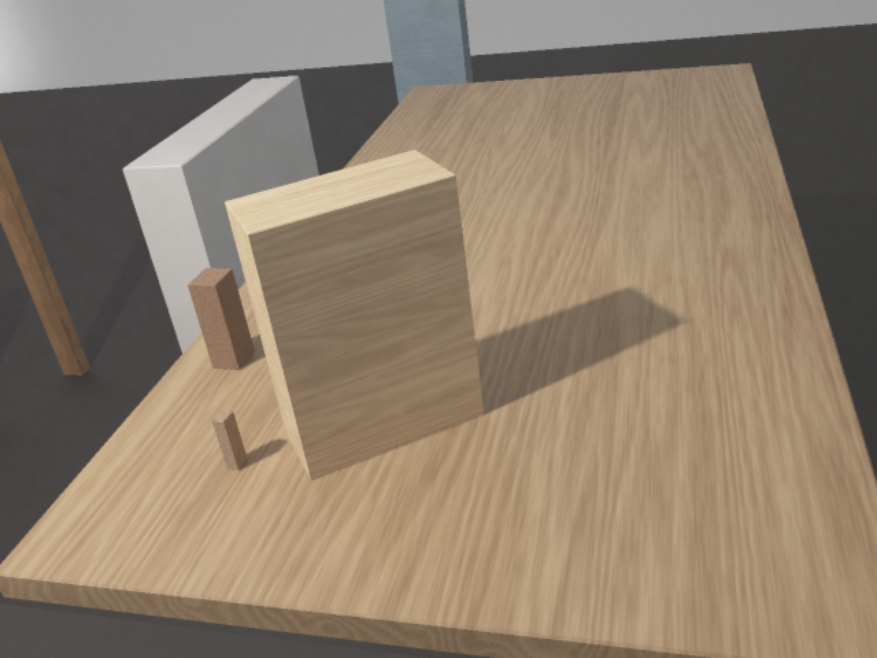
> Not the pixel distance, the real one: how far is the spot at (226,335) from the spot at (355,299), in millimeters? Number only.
262
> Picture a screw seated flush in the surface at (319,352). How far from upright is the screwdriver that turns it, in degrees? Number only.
90
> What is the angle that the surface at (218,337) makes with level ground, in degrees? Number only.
90
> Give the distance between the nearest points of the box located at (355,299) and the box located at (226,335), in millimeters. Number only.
138
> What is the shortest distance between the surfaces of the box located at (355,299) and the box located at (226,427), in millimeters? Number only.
42
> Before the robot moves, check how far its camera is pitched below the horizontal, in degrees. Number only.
30
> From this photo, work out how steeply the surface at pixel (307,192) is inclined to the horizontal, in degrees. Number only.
0
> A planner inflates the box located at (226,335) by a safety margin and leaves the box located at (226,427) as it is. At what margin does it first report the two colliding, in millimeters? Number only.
154
